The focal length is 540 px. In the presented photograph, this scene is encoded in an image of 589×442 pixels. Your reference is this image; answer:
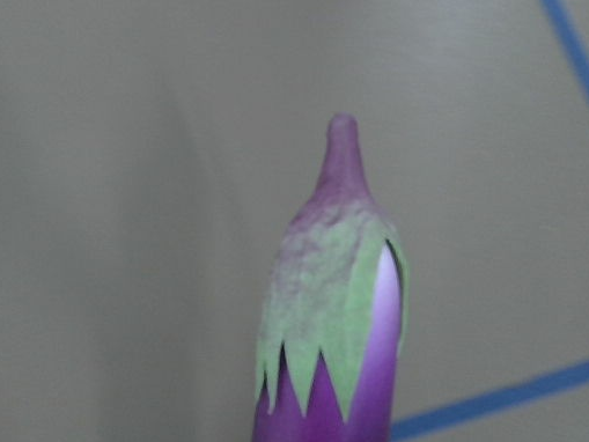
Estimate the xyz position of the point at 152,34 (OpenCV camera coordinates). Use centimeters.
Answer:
(-7.7, -10.1, 28.7)

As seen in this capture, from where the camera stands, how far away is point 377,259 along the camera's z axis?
0.424ft

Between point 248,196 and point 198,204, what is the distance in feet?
0.088

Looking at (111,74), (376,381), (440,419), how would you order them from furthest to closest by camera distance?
1. (111,74)
2. (440,419)
3. (376,381)

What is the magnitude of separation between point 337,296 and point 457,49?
197 mm

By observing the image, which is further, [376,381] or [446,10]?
[446,10]

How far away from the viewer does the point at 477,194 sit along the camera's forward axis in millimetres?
268

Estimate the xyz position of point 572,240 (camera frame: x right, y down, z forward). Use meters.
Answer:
(0.134, 0.009, 0.266)

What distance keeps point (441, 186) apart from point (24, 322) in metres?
0.231

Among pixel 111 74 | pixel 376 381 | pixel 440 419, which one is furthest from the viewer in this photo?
pixel 111 74

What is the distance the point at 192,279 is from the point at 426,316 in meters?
0.120

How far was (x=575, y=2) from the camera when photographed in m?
0.270

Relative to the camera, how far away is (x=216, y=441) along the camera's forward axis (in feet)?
0.900

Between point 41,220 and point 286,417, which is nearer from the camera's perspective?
point 286,417

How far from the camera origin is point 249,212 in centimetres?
27.8

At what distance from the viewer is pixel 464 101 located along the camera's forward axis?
0.889ft

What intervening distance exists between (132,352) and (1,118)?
14.9cm

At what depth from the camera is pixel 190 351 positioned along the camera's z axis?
277 millimetres

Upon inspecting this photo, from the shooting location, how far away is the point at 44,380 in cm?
28.4

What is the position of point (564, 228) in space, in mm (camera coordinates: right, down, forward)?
(131, 4, 266)

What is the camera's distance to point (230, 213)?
0.914 ft

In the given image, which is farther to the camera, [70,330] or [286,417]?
[70,330]

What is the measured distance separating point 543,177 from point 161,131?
7.66 inches
